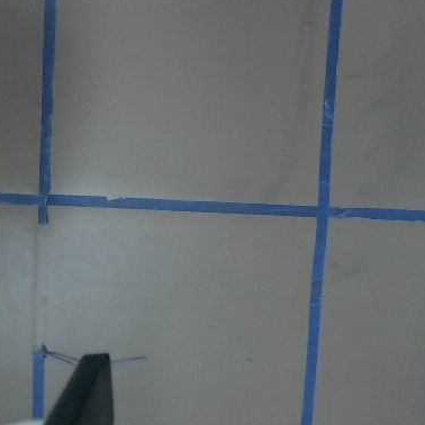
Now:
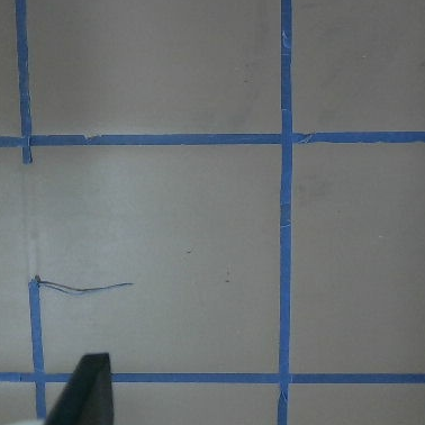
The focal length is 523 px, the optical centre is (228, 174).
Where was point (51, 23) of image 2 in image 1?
[79, 76]
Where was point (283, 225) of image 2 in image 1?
[313, 303]
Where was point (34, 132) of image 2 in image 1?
[52, 190]
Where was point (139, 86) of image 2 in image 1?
[170, 148]
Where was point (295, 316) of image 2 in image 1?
[319, 400]
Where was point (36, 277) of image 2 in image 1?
[43, 346]
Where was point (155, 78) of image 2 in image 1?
[187, 141]
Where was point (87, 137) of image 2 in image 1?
[109, 200]
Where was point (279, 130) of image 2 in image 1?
[315, 203]
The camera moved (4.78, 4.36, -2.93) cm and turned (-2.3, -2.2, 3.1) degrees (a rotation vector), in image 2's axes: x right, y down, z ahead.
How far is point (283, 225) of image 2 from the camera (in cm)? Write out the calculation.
Match in image 1: (313, 303)
Lens distortion: small
Without the rotation = (313, 303) rotated by (2.3, 2.2, -3.1) degrees = (339, 276)
Shift in x = 339 - 283 = 56 px
Pixels from centre = 339 - 228 = 111 px
Depth = (focal length · move right - pixels from centre · move ahead) / shift = (523 · 4.78 - 111 · (-2.93)) / 56 = (2499.94 - (-325.23)) / 56 = 2825.17 / 56 = 50.4 cm
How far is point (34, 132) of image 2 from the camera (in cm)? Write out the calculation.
Match in image 1: (52, 190)
Lens distortion: small
Without the rotation = (52, 190) rotated by (2.3, 2.2, -3.1) degrees = (75, 178)
Shift in y = 178 - 132 = 46 px
Pixels from centre = 178 - 174 = 4 px
Depth = (focal length · move down - pixels from centre · move ahead) / shift = (523 · 4.36 - 4 · (-2.93)) / 46 = (2280.28 - (-11.72)) / 46 = 2292 / 46 = 49.8 cm
